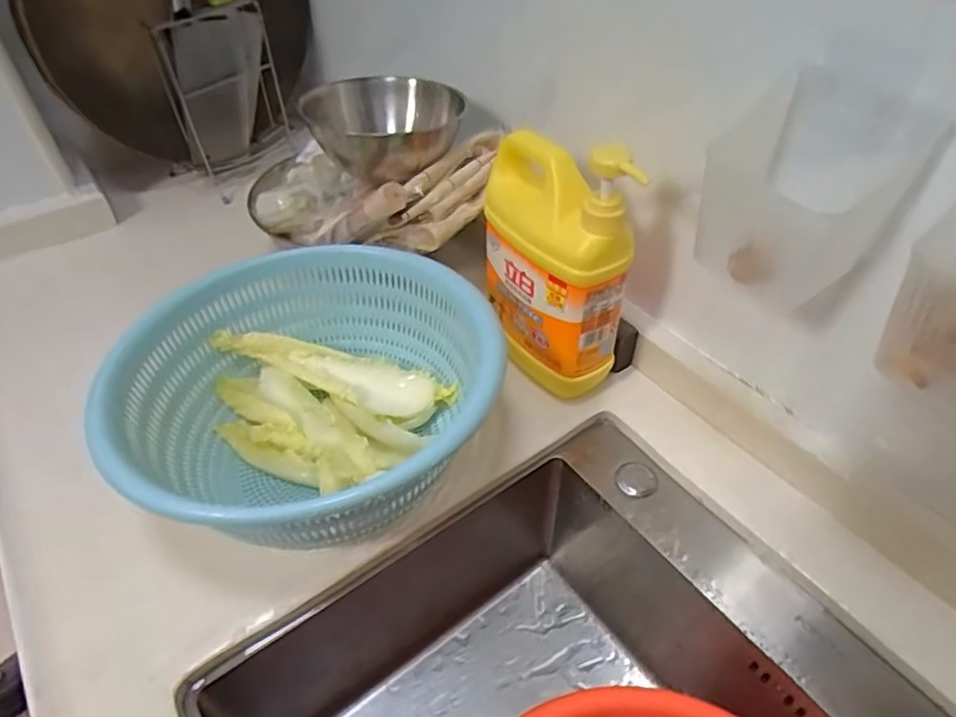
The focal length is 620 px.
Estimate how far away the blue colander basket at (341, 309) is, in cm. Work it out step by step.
Opposite edges: (87, 395), (497, 395)
Physical size ≈ 34.5 cm
Apparent size = 497 - 87 = 410 px
Distance from the camera = focal length × physical size / apparent size = 620 × 34.5 / 410 = 52.2 cm
